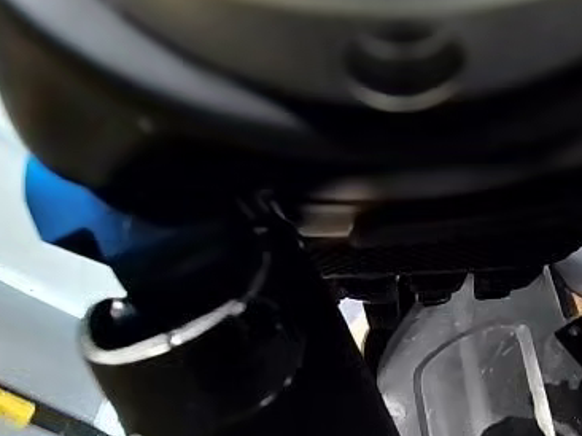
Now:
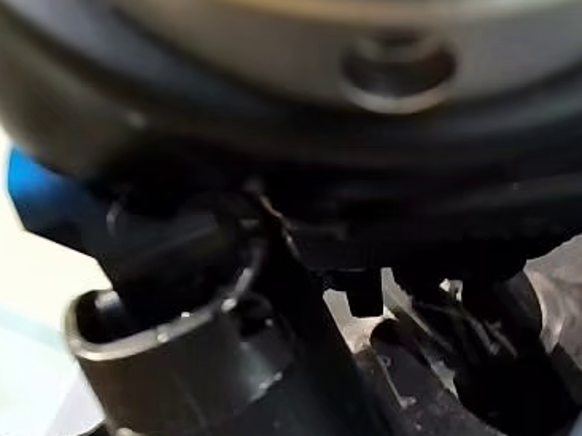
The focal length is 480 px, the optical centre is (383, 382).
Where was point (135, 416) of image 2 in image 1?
on the gripper
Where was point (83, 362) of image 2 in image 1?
on the gripper
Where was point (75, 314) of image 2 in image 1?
on the gripper
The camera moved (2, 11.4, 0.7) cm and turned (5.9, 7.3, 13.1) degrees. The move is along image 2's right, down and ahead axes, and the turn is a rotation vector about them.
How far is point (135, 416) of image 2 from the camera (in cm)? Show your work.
Same point in image 1: it moves with the camera, so can't triangulate
Estimated depth ≈ 6.3 cm
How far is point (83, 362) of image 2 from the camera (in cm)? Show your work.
Same point in image 1: it moves with the camera, so can't triangulate
Estimated depth ≈ 6.1 cm
